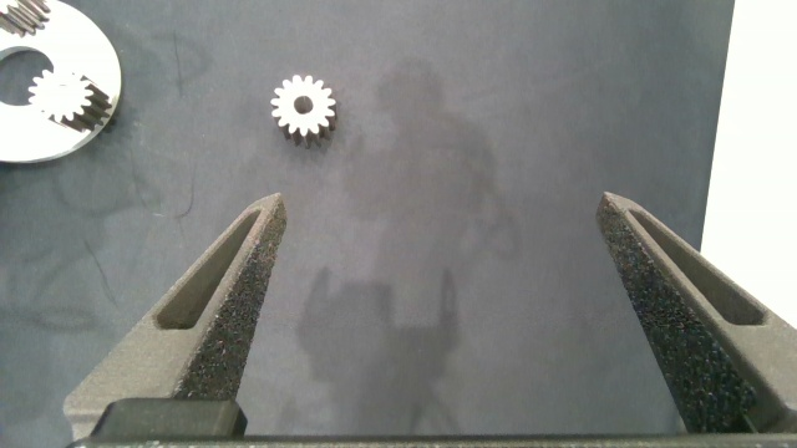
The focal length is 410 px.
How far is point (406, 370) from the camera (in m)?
0.338
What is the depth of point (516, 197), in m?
0.367
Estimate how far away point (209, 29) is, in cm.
35.0
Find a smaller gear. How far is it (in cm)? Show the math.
Pixel: (67, 98)
Opposite edges: (60, 124), (79, 76)
Size in the image = √((79 - 60)² + (124 - 76)²) = 52 px
Actual size ≈ 3.9 cm
Depth = focal length · actual size / size in the image = 410 · 3.9 / 52 = 30.8 cm
